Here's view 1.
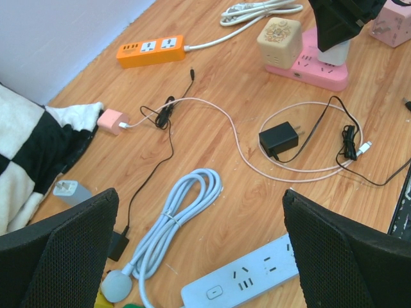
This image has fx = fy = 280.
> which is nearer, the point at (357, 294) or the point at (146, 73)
The point at (357, 294)
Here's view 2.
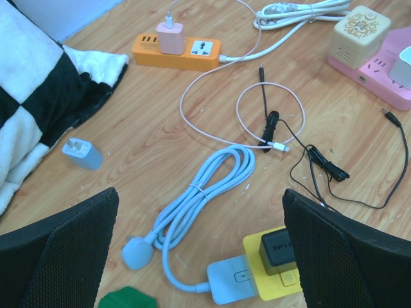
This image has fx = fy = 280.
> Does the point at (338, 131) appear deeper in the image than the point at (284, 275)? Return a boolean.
True
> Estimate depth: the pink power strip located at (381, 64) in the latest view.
Approximately 16.5 in
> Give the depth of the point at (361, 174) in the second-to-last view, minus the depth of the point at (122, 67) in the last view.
-4.6 in
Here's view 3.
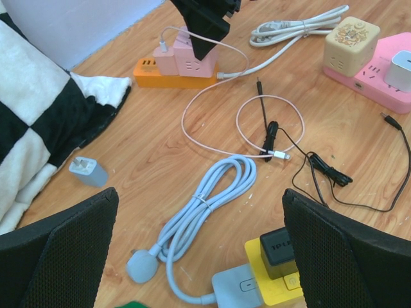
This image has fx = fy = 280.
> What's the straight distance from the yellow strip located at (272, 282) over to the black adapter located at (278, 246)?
Approximately 2.1 in
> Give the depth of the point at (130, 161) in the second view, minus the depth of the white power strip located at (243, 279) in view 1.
4.2 in
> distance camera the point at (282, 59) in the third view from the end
Approximately 18.5 in
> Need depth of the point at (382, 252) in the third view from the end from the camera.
Approximately 2.6 in
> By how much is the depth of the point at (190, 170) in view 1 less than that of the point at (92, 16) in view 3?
6.7 in
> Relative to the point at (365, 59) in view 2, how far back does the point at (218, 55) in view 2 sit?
Approximately 2.7 in
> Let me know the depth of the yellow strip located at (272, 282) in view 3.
Approximately 9.6 in
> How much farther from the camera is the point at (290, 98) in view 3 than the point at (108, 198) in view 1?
13.4 in
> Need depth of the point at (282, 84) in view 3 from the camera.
Approximately 19.3 in
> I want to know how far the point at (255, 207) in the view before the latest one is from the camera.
Approximately 14.5 in
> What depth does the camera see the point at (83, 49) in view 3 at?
Approximately 25.0 in
